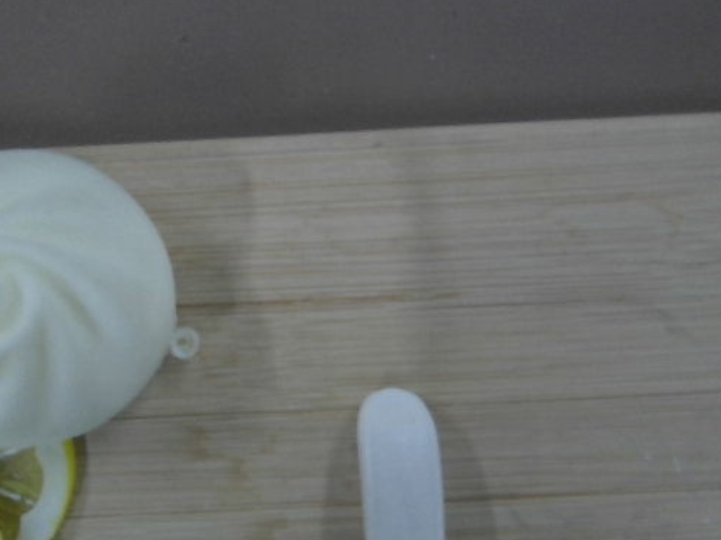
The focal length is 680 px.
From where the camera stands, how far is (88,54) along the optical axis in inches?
6.58

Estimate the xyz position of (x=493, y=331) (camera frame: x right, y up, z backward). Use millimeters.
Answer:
(30, -14, -156)

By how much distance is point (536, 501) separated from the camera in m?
0.16

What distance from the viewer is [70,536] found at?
0.515 feet

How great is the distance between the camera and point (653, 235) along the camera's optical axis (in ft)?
0.51

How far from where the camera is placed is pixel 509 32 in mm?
167

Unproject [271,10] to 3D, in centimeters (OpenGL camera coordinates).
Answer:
(-2.2, 6.4, -16.7)

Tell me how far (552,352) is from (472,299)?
0.02m

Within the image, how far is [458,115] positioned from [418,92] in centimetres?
1.1

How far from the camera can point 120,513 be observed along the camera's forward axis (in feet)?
0.52

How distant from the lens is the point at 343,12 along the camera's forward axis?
16.7 cm

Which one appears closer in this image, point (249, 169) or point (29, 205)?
point (29, 205)

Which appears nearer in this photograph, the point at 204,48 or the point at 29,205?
the point at 29,205

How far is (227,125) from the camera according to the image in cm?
16.8

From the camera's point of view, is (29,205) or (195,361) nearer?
(29,205)

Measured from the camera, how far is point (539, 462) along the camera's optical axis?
0.16 meters

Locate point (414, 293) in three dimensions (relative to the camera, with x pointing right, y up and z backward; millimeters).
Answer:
(12, -5, -156)

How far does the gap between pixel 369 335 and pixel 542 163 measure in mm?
56

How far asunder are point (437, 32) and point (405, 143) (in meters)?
0.03

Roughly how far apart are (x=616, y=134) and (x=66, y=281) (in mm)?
120

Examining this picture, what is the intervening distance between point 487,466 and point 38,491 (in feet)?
0.34
